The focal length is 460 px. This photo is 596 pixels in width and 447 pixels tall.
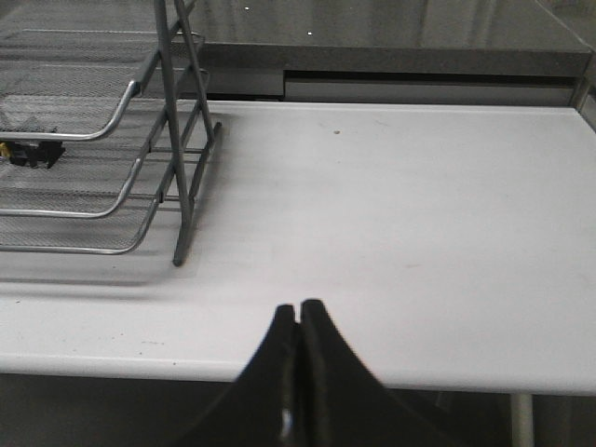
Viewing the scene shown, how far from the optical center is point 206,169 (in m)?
0.608

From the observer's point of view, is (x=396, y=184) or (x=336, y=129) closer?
(x=396, y=184)

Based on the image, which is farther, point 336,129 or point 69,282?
point 336,129

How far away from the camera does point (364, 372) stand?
80 mm

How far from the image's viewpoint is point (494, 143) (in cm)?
65.7

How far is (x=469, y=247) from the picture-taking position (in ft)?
1.649

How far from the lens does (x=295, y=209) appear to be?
0.548m

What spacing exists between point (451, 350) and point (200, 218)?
0.990ft

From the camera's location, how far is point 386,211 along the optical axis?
54.6 centimetres

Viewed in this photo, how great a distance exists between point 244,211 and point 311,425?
0.464 meters

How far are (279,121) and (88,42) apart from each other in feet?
0.902

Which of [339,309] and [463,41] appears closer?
[339,309]

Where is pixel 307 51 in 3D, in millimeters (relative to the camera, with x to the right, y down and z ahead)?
(19, -240, 687)

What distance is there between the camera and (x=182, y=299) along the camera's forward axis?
0.447 m

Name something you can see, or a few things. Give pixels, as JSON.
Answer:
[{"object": "rack", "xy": [140, 140]}]

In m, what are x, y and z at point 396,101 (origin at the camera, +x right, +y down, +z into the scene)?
(0.163, -0.180, 0.742)

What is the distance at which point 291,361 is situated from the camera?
86 millimetres

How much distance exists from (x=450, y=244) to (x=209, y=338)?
276 millimetres
